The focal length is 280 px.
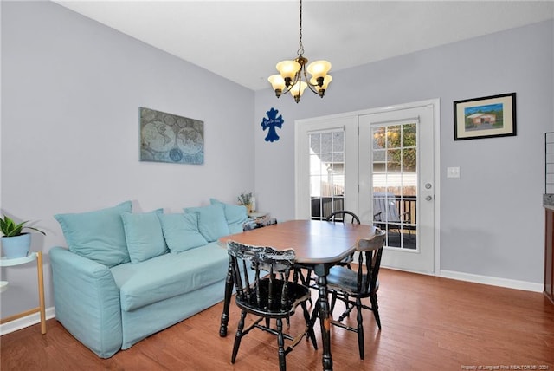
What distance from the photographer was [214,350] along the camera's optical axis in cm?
191

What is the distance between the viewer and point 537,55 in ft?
9.12

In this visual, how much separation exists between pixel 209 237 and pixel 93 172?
4.28ft

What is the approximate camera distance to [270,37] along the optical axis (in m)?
2.96

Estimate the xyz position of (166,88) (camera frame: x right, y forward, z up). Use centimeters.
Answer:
(-130, 329, 114)

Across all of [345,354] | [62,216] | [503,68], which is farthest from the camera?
[503,68]

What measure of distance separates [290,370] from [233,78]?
3702 mm

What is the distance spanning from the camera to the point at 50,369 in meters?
1.72

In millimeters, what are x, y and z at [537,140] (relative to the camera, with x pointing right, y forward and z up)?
(2596, 2783, 443)

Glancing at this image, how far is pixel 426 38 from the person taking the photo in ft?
9.99

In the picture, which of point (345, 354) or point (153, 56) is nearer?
point (345, 354)

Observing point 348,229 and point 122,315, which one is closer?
point 122,315

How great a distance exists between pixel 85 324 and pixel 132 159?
1613 millimetres

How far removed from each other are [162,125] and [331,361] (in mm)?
2855

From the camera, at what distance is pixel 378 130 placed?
363 cm

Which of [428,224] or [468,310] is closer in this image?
[468,310]

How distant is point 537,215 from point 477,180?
61cm

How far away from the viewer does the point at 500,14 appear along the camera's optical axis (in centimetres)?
262

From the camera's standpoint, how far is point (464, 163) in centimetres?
312

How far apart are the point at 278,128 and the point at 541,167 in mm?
3198

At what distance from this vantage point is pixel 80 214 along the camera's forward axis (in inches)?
91.7

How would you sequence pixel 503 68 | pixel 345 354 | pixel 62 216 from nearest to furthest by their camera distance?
pixel 345 354
pixel 62 216
pixel 503 68

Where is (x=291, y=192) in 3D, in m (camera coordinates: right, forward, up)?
(0.22, 4.36, -0.11)
